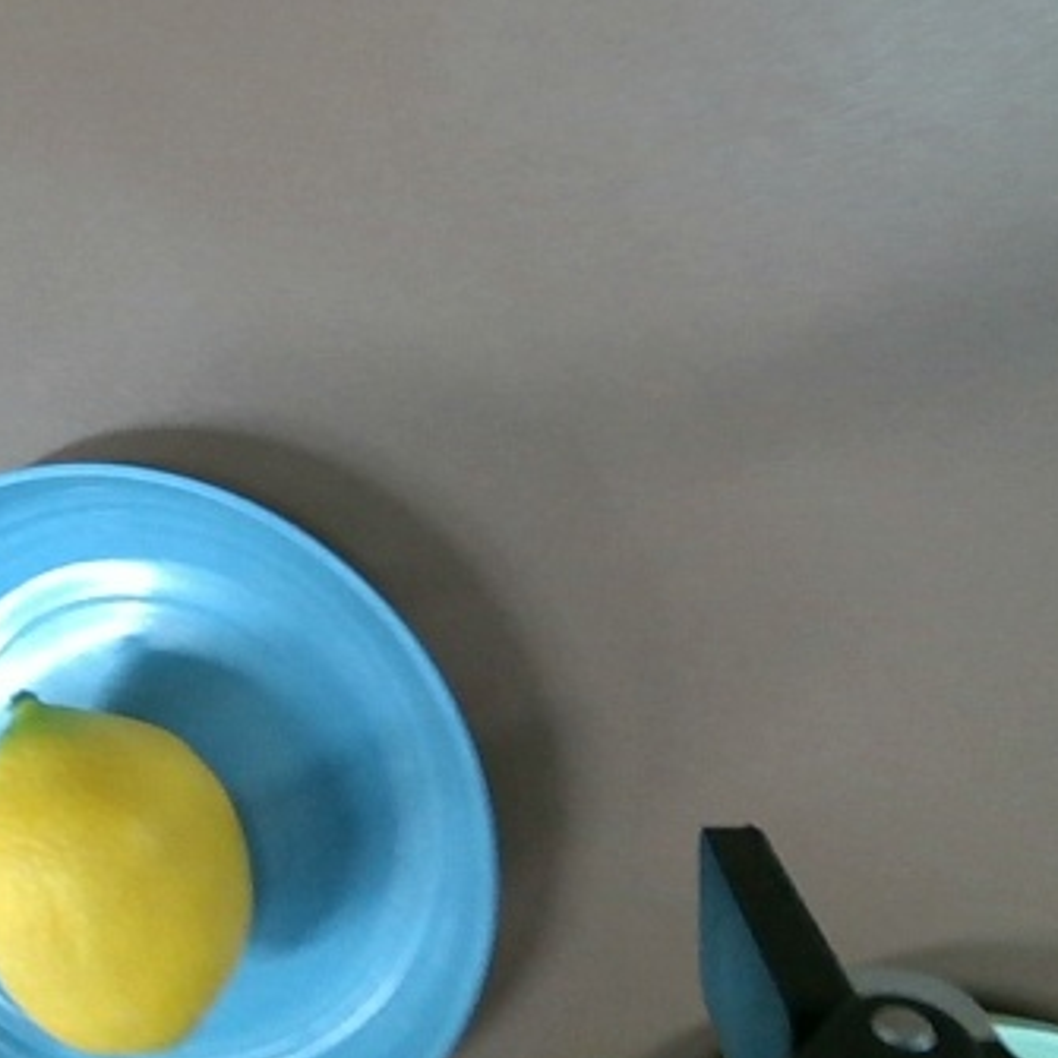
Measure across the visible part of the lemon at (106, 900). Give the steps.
True span ≈ 7.4 cm
Endpoints: (80, 1048), (138, 722)
Apparent span = √((138 − 80)² + (1048 − 722)²) = 331 px
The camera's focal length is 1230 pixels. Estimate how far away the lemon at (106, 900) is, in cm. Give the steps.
Depth = focal length × true span ÷ apparent span = 1230 × 7.4 ÷ 331 = 27.5 cm
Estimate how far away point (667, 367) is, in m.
0.295
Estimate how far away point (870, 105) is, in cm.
27.9
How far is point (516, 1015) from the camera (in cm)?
32.6
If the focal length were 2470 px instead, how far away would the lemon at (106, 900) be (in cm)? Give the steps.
Depth = focal length × true span ÷ apparent span = 2470 × 7.4 ÷ 331 = 55.2 cm
